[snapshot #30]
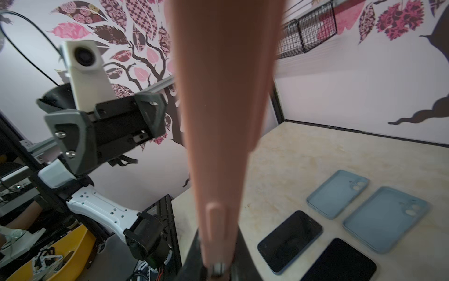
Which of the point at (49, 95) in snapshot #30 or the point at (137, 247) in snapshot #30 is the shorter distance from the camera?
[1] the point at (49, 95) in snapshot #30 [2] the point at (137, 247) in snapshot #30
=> 1
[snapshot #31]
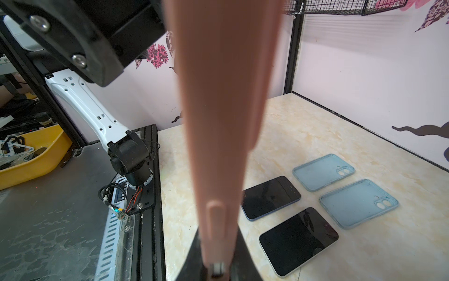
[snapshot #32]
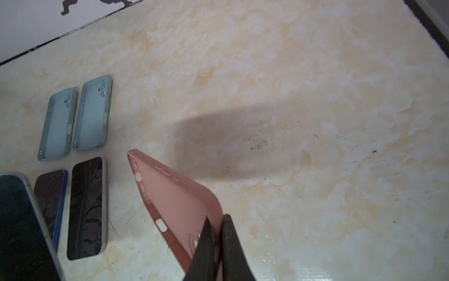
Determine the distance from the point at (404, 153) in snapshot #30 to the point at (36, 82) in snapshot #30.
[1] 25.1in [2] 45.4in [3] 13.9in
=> 2
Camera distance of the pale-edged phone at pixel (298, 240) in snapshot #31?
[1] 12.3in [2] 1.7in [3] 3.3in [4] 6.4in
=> 1
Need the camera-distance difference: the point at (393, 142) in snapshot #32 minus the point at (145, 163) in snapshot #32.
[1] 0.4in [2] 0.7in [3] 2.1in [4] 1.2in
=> 3
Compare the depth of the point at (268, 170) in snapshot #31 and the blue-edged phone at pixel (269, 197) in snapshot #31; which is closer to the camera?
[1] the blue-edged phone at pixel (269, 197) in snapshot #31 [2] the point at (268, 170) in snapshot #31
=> 1
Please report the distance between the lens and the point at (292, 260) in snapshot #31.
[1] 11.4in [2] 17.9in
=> 1
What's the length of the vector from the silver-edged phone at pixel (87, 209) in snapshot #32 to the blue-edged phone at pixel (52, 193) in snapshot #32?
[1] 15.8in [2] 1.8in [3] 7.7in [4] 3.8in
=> 4
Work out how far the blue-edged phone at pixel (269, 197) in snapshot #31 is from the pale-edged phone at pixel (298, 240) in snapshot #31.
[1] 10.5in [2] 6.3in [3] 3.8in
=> 3
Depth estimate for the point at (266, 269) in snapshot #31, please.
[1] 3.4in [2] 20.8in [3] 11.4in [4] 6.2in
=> 3
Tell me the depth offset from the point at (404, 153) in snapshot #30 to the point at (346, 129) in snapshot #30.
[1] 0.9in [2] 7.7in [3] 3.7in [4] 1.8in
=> 2
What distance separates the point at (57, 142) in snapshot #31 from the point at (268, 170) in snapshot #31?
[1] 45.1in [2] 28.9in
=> 2
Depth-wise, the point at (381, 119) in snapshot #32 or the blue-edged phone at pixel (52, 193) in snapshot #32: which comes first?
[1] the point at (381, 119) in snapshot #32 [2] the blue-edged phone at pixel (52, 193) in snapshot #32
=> 1
